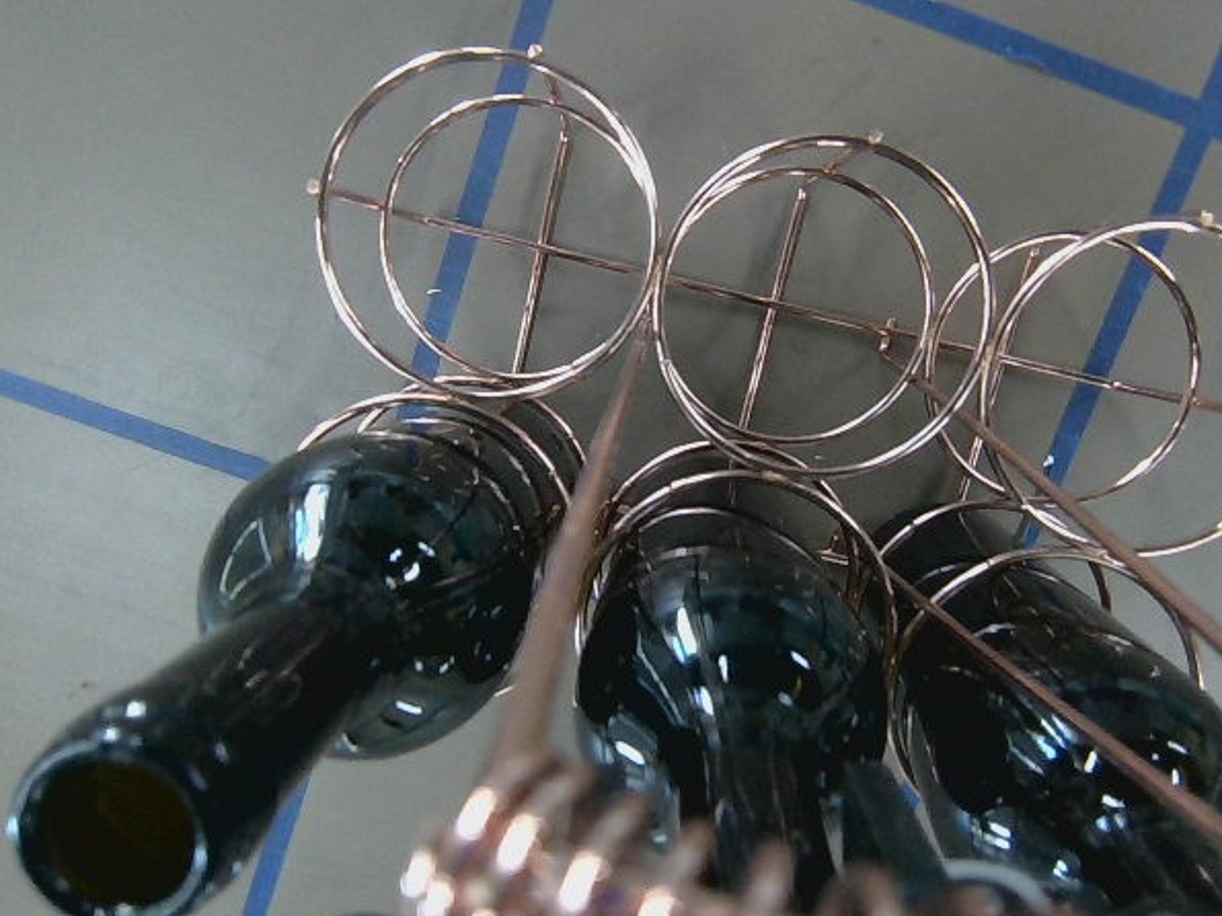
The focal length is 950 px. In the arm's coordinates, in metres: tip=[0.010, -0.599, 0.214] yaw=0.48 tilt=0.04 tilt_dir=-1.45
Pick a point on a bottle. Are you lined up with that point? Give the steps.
Bottle: at (366, 574)
Spot straight below the gripper: (702, 551)
Error right in the picture ~ -0.066 m
Error up in the picture ~ 0.039 m, after correcting for the viewing angle (in raw pixels, the point is below the landing spot)
Picture right, in the arm's axes = (cos(yaw), sin(yaw)) = (cos(0.48), sin(0.48)) = (0.887, 0.462)
Picture up, in the arm's axes = (-sin(yaw), cos(yaw)) = (-0.462, 0.887)
Move = error right * picture right + error up * picture up = -0.066 * (0.887, 0.462) + 0.039 * (-0.462, 0.887) = (-0.077, 0.004) m
Goal = tip + move = (0.010, -0.599) + (-0.077, 0.004) = (-0.067, -0.595) m
Length of the move = sqrt((-0.077)**2 + 0.004**2) = 0.077 m
Lined up (within 0.02 m)? 0.077 >= 0.02, so no
